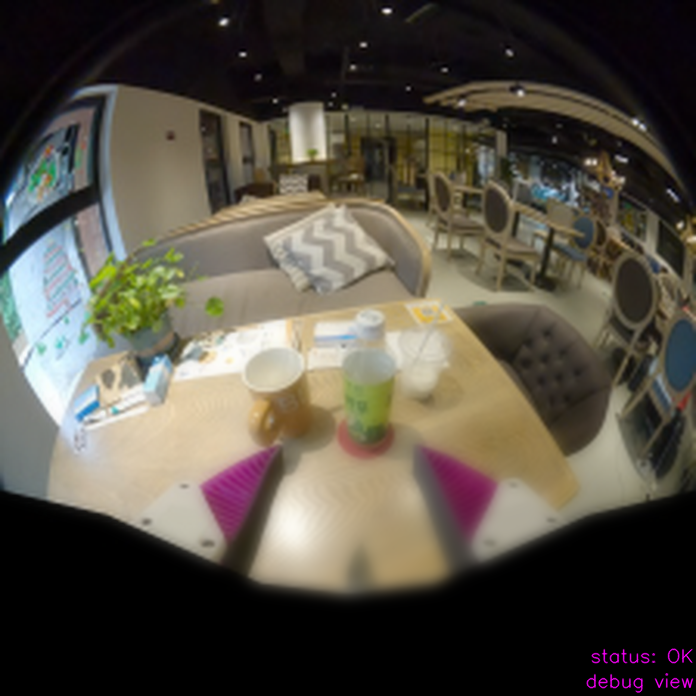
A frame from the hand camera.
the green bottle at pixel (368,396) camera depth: 31.0 cm
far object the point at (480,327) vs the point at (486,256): the point at (486,256)
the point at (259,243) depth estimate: 136.7 cm
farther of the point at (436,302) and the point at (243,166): the point at (243,166)
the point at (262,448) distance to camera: 39.6 cm
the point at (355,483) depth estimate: 35.1 cm
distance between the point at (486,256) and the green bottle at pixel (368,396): 336.4 cm
